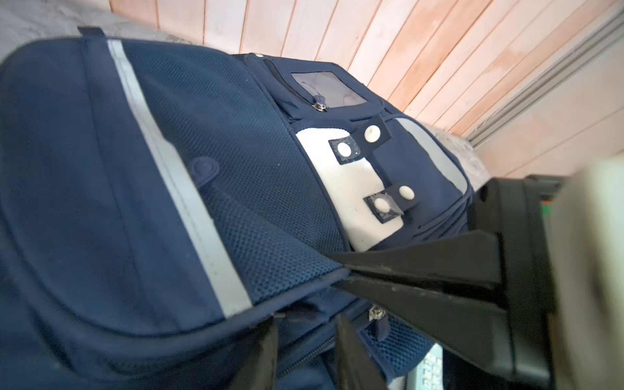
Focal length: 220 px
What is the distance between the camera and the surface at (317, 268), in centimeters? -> 9.9 cm
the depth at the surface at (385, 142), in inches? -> 8.9 in
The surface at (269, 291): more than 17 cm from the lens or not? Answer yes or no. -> no
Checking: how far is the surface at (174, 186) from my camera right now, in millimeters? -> 88 mm
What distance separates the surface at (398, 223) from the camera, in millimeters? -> 176 mm
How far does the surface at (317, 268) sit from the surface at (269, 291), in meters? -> 0.025 m
